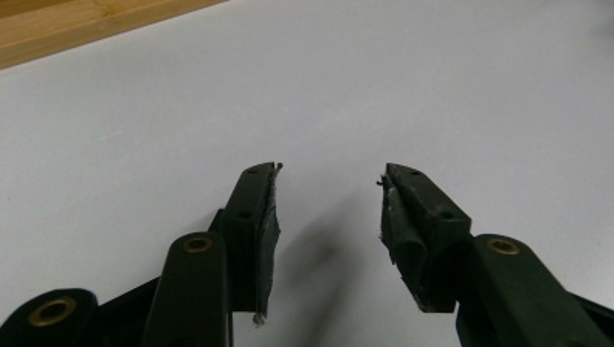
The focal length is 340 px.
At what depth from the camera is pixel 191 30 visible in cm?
17.2

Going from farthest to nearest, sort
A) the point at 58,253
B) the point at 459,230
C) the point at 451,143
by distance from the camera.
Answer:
the point at 451,143
the point at 58,253
the point at 459,230

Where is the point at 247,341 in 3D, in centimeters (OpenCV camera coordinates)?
(-1.8, 5.1, 10.1)

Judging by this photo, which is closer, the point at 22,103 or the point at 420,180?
the point at 420,180

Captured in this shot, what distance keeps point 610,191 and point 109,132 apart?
0.217m

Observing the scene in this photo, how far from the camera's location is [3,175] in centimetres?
11.8

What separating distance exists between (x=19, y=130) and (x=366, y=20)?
0.177 metres

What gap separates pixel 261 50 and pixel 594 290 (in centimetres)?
17.3

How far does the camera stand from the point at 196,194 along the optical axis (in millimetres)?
124

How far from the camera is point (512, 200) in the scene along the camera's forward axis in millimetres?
142

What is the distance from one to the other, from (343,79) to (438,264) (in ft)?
0.376

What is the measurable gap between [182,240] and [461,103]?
15.2 centimetres

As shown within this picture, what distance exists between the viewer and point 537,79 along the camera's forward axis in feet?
0.616

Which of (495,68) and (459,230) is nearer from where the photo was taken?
(459,230)

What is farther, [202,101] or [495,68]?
[495,68]

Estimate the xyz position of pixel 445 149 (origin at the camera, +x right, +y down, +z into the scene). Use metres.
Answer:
(0.062, -0.011, 0.152)

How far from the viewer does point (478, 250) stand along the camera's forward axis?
6.8cm

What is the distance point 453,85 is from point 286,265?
129mm

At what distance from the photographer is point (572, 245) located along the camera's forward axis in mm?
134

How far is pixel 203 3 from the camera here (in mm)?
181

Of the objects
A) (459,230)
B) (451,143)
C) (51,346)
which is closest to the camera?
(51,346)

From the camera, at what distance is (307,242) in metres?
0.120

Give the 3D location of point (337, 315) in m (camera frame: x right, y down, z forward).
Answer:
(0.010, 0.046, 0.108)
